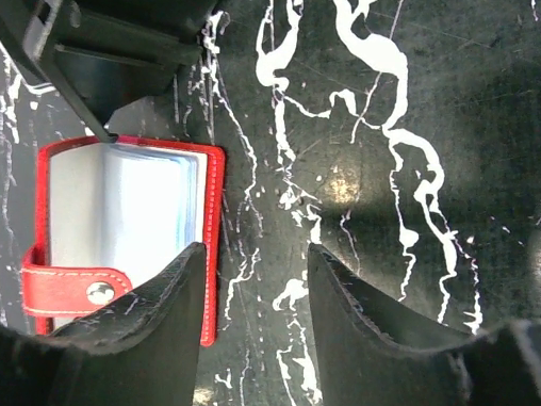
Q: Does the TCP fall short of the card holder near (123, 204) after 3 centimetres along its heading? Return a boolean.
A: True
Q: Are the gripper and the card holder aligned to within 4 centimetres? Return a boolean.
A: False
